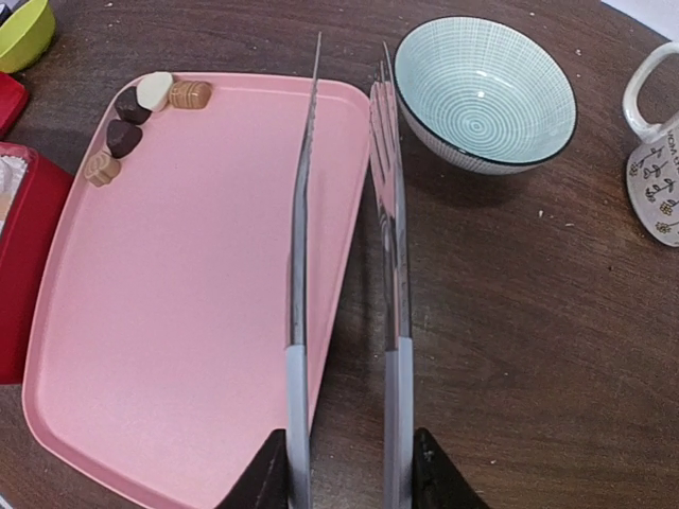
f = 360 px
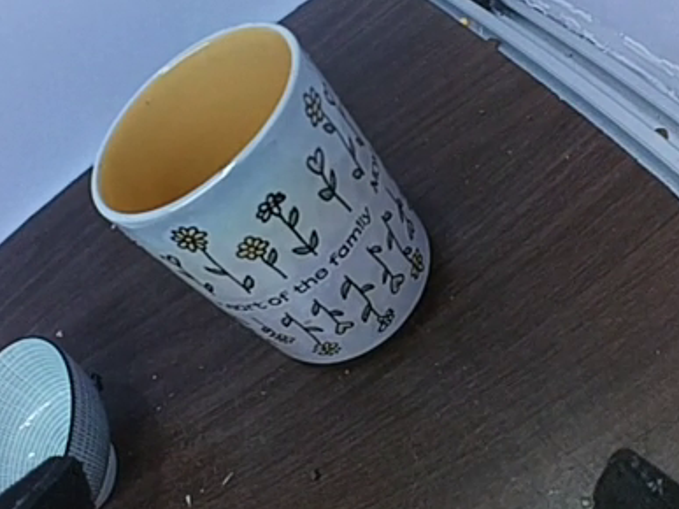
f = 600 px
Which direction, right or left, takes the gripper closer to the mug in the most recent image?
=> Left.
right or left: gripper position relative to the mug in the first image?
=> Left.
